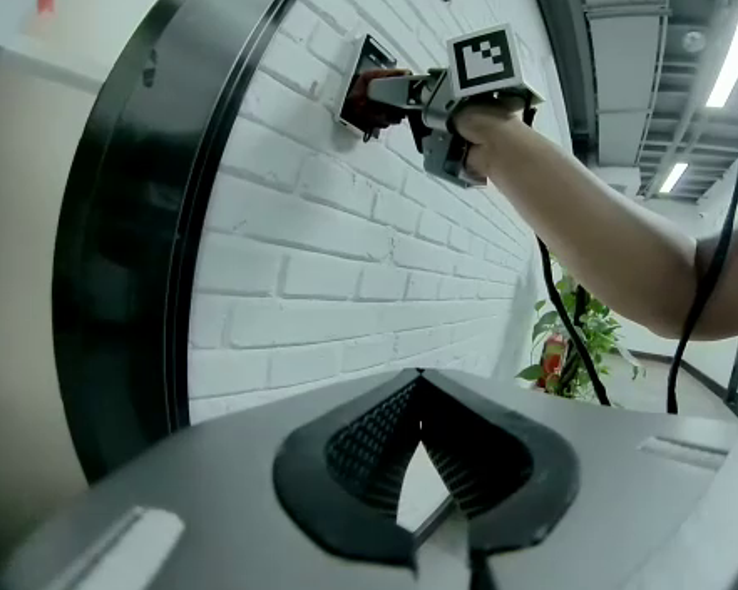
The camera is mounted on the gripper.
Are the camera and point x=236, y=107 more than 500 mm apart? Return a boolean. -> False
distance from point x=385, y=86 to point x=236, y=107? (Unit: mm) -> Best guess: 166 mm.
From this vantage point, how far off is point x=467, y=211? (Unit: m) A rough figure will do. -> Looks like 0.61 m.
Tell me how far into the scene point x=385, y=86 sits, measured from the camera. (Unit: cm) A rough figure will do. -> I'd estimate 23 cm.
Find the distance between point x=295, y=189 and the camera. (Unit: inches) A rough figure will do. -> Roughly 12 in.
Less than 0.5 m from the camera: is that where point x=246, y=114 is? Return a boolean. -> True
